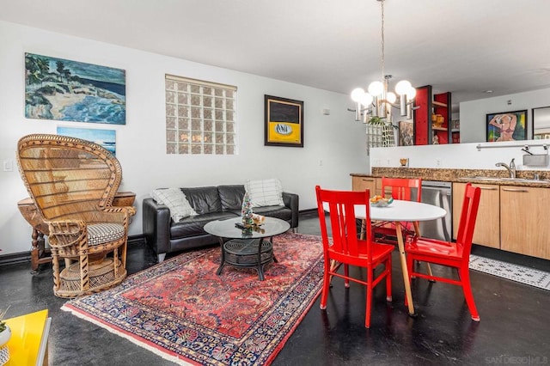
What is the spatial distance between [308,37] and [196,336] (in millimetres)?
3284

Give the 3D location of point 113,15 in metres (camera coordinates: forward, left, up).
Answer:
(2.94, 1.66, 1.72)

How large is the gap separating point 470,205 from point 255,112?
148 inches

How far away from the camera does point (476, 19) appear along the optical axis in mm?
2957

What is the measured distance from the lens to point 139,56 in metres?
3.90

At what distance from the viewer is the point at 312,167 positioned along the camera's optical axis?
19.6 feet

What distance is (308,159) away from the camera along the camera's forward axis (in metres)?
5.87

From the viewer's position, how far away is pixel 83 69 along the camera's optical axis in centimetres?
350

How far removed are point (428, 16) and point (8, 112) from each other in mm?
4579

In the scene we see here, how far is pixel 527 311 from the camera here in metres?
2.10

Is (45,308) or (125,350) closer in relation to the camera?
(125,350)

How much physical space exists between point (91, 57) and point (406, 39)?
3.89 m

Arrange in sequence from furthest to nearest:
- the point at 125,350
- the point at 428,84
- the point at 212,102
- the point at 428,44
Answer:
the point at 428,84 → the point at 212,102 → the point at 428,44 → the point at 125,350

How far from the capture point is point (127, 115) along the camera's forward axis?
12.5 feet

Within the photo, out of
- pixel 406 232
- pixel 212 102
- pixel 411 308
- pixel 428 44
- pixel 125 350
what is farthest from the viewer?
pixel 212 102

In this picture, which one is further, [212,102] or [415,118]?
[415,118]

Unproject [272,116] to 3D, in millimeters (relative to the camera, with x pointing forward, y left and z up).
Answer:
(5238, 39, 1222)

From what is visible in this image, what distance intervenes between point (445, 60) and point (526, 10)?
4.54ft

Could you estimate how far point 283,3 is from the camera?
2670 millimetres

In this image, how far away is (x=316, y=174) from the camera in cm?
605

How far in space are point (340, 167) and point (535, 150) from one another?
340 cm

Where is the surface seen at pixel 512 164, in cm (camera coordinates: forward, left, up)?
(381, -317, 25)

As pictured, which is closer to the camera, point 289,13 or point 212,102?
point 289,13
